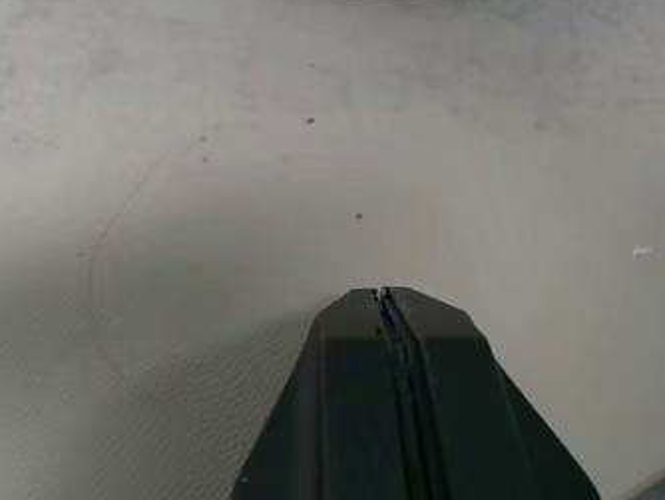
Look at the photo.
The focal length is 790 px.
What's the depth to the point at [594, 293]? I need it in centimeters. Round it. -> 12
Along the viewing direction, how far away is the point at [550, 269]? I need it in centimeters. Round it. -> 12
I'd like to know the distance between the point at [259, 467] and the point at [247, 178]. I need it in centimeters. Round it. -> 6
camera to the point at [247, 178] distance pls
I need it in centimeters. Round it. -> 12
